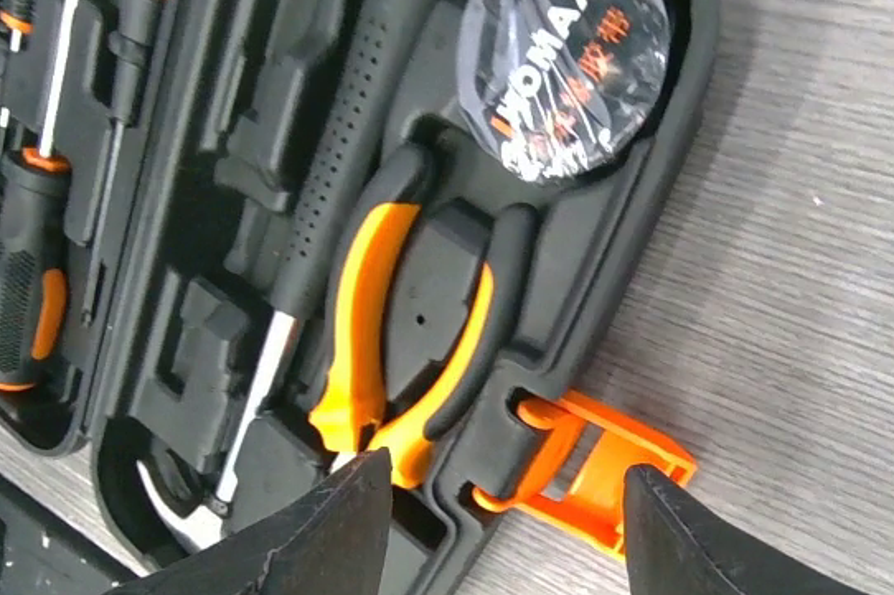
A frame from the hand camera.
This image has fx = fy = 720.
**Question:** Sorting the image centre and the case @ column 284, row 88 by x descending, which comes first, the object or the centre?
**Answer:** the centre

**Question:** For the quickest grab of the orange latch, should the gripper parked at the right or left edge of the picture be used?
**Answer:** right

